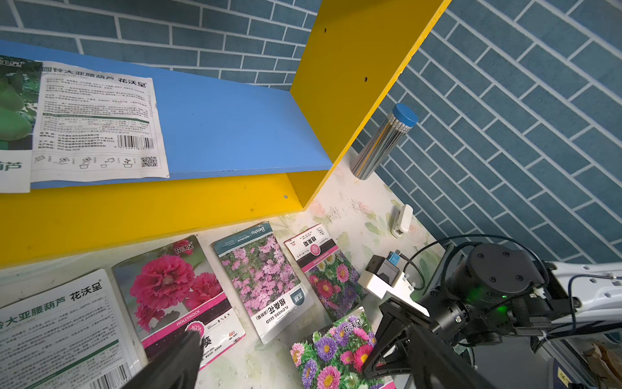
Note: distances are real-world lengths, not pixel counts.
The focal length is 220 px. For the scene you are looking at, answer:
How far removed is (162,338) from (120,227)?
165 mm

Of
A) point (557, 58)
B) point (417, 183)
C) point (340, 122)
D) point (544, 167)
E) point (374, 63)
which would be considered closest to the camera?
point (374, 63)

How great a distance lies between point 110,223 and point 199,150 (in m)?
0.177

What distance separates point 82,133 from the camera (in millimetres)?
231

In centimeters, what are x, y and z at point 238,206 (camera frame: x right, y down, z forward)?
(-12.9, -0.4, 42.7)

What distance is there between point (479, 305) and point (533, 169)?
1.507 ft

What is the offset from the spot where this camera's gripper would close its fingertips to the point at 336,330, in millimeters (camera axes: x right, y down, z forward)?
(44, 107, 207)

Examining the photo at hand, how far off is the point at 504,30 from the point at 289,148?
54.6 centimetres

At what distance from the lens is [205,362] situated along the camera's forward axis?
0.939 feet

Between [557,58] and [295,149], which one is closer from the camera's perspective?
[295,149]

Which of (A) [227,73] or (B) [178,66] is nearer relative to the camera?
(B) [178,66]

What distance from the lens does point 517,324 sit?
0.289 m

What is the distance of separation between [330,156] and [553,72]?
0.502m

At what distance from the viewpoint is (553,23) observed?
43.2cm

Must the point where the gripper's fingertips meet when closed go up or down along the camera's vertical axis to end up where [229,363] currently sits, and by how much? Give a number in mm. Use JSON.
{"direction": "down", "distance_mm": 147}

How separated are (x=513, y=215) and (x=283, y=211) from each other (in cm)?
60.5

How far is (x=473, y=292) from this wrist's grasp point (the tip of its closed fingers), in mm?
267

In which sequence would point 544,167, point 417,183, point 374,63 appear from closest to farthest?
1. point 374,63
2. point 544,167
3. point 417,183

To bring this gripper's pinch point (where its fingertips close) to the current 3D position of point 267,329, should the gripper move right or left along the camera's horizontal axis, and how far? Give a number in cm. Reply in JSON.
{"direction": "left", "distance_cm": 5.6}

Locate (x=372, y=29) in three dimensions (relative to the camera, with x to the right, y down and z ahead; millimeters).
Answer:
(95, -231, 302)

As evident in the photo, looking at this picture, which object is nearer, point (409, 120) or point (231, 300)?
point (231, 300)

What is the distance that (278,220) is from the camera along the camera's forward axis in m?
0.460

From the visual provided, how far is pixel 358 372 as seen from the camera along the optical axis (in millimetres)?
293

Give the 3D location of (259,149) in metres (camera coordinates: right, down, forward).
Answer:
(-0.069, -0.084, 0.336)

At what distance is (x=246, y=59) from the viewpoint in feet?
2.007

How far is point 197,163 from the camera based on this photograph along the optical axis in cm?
27.5

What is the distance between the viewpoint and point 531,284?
240 mm
